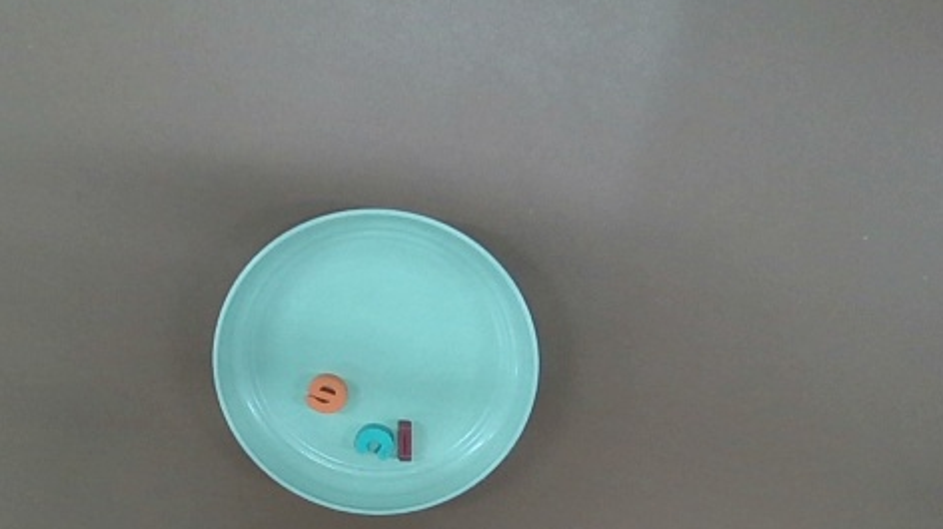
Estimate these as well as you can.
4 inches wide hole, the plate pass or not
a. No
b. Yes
a
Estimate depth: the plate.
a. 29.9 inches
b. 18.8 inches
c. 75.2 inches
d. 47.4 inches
b
